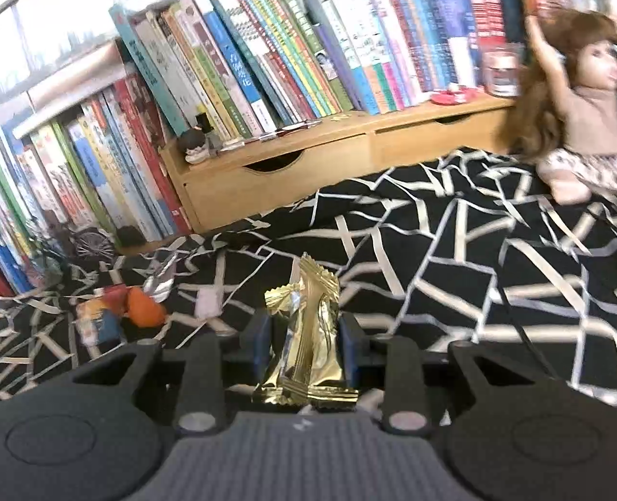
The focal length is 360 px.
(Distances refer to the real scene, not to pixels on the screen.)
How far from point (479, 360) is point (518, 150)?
0.45 m

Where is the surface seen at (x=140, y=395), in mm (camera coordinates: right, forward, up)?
(-35, 65, -31)

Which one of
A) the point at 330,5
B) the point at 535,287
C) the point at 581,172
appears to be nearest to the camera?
the point at 535,287

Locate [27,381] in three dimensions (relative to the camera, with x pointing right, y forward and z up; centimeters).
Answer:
(-32.0, 29.8, -15.6)

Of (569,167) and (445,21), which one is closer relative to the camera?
(569,167)

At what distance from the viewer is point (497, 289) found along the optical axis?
0.885 ft

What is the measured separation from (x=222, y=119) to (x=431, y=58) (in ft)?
0.96

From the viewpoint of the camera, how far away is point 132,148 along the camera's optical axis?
425 millimetres

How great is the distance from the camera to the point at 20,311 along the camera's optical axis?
15.44 inches

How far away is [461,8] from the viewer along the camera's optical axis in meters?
0.37

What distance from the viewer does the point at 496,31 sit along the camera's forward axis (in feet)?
1.24

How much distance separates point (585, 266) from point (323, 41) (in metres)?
0.39

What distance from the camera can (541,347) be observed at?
0.21 meters

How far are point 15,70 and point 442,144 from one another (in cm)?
85.8

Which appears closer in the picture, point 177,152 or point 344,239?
point 344,239

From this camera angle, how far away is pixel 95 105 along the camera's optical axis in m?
0.38

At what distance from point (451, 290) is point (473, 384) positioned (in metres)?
0.23

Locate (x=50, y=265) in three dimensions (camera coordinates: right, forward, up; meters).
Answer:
(-0.398, 0.452, -0.029)

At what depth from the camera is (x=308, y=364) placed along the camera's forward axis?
0.12m

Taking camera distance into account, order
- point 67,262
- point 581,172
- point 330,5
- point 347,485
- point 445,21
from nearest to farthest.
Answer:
1. point 347,485
2. point 581,172
3. point 330,5
4. point 445,21
5. point 67,262

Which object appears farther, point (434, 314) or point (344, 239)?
point (344, 239)

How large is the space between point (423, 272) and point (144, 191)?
1.242 ft

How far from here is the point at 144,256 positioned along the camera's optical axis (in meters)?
0.45
